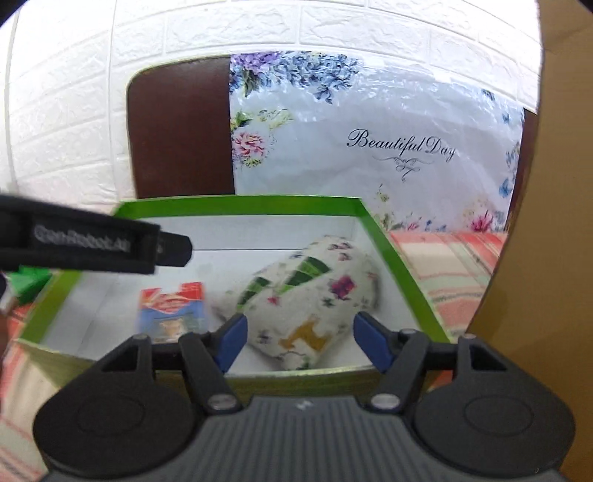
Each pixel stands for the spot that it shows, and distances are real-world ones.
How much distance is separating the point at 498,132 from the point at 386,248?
32.7 centimetres

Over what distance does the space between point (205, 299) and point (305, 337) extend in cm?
11.2

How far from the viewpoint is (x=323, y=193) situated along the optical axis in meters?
0.38

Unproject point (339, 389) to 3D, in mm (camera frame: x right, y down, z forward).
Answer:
(17, 64, 121)

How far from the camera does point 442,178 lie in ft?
1.21

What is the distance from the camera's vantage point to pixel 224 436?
0.04 metres

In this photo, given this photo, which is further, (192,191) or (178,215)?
(192,191)

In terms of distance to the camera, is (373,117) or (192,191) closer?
(373,117)

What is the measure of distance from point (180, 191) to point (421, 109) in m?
0.37

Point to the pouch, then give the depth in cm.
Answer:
(311, 297), 18.8 cm

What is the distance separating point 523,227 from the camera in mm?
113

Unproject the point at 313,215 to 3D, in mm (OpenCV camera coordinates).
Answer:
(11, -44, 292)

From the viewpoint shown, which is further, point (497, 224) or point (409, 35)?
point (497, 224)

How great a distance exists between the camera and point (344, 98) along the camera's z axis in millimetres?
316

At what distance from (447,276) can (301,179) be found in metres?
0.23

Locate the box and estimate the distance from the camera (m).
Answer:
(237, 202), 0.284 m

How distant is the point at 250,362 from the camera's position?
17.9cm

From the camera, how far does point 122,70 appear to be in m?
0.29

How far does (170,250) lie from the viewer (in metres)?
0.14
